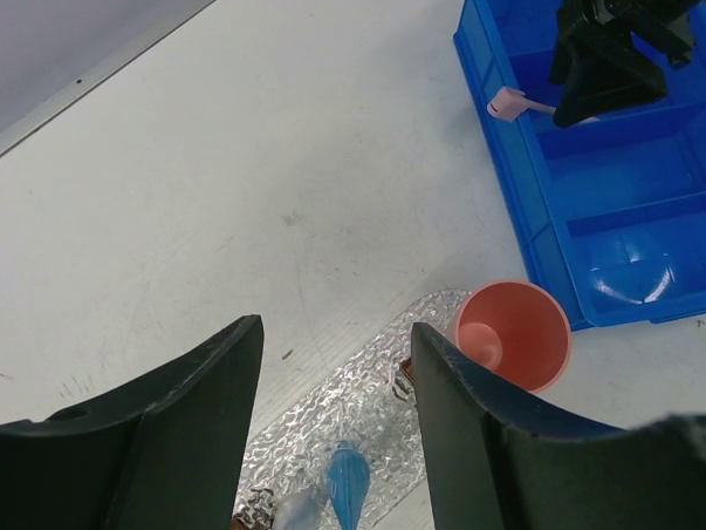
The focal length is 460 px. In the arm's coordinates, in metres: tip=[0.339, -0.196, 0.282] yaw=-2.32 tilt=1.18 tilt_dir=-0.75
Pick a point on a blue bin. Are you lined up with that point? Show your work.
Blue bin: pixel (616, 198)
Spot straight below the gripper: (349, 386)
Offset right in the picture ≈ 0.257 m
Offset up in the picture ≈ 0.179 m
Picture right, in the arm's axes = (cos(yaw), sin(yaw)) = (cos(-2.32), sin(-2.32)) = (-0.681, -0.732)
Picture up, in the arm's axes = (-sin(yaw), cos(yaw)) = (0.732, -0.681)
Move = offset right × picture right + offset up × picture up = 0.257 × (-0.681, -0.732) + 0.179 × (0.732, -0.681) = (-0.044, -0.310) m
Target = tip + move = (0.339, -0.196) + (-0.044, -0.310) = (0.295, -0.506) m
Length of the move = √((-0.044)² + (-0.310)²) = 0.313 m
Lined up (within 0.02 m)? 0.313 ≥ 0.02, so no
